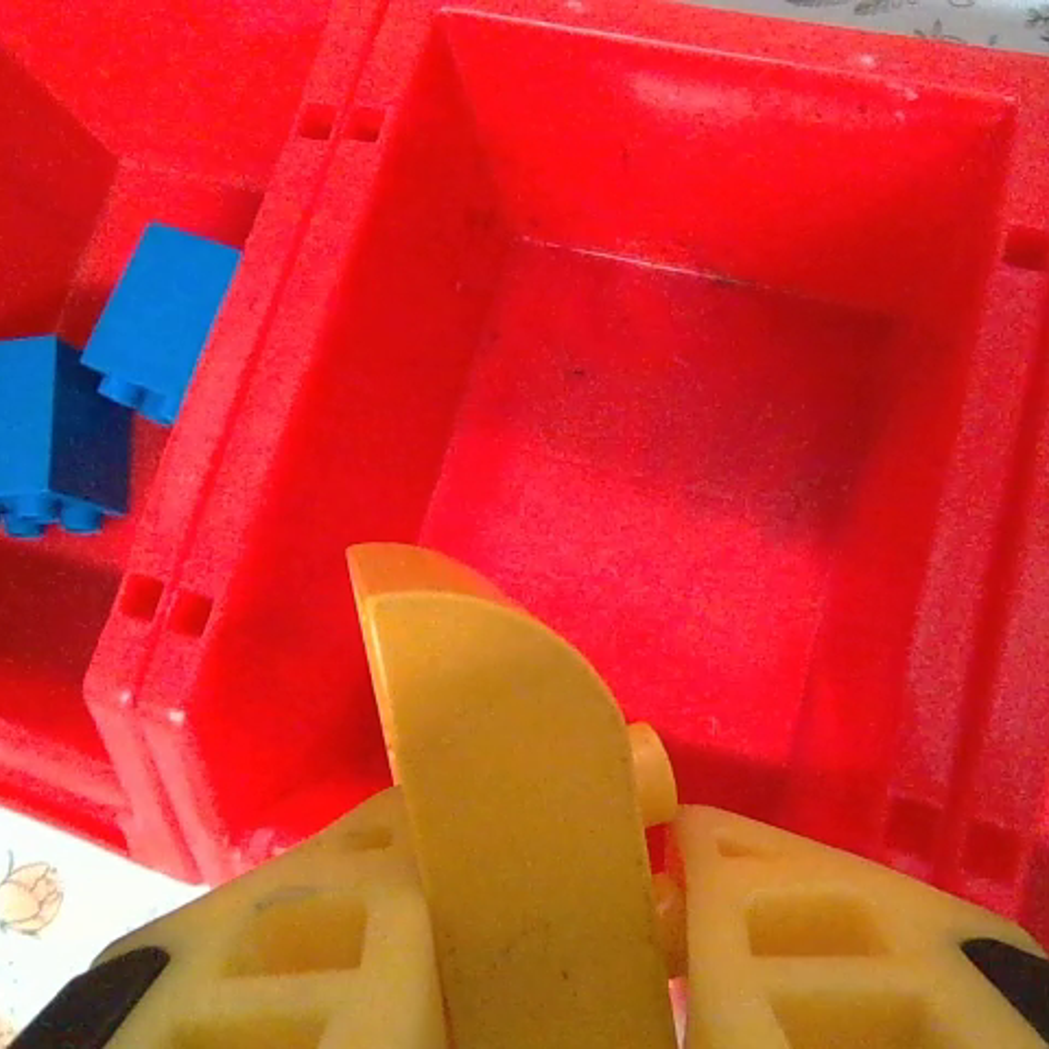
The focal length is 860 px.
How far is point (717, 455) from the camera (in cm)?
20.6
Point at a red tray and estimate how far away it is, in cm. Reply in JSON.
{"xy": [805, 355], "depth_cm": 20.8}
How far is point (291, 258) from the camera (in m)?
0.146
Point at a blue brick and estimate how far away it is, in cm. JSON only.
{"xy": [145, 344], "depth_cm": 19.8}
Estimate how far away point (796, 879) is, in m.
0.070
